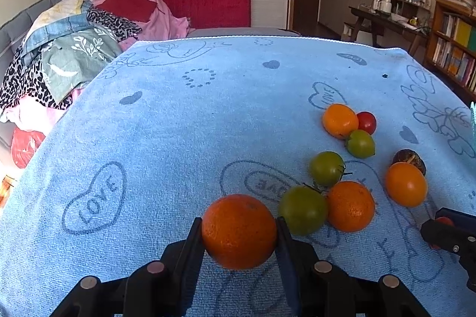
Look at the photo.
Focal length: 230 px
In the real world, how wide is the orange seen at (x=238, y=230) (mm)? Number only.
34
Range to the orange seen at (x=238, y=230) (mm)? Number only.
96
